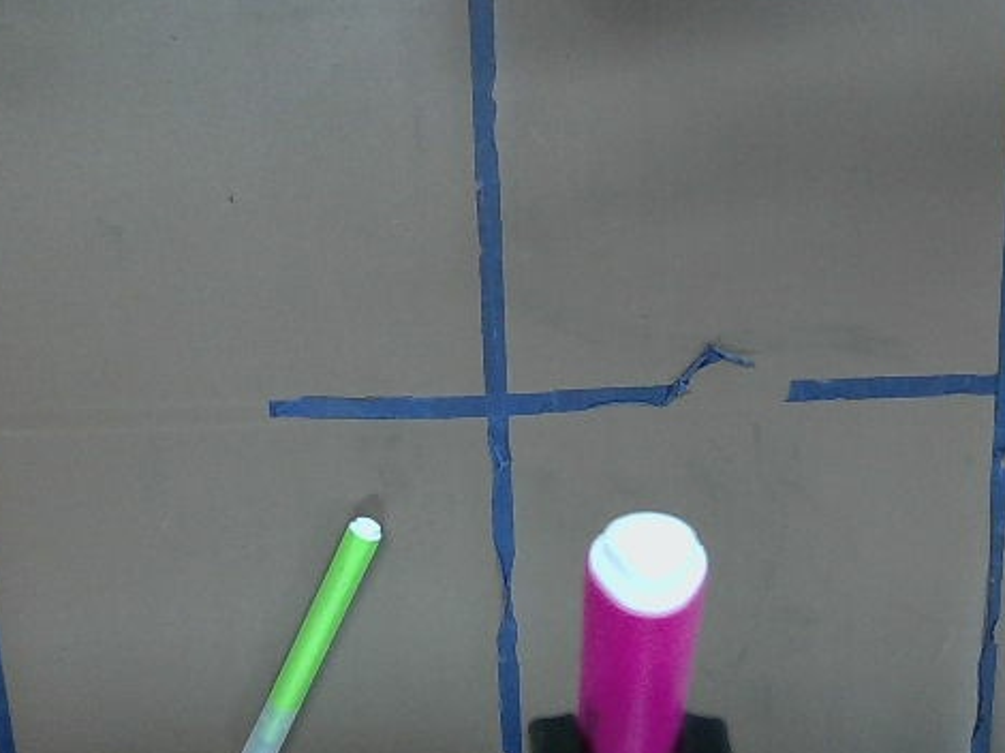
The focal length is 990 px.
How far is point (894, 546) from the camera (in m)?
0.478
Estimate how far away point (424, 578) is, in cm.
46.4
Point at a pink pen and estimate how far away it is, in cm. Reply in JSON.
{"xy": [646, 565], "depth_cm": 12.7}
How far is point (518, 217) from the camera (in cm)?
43.3
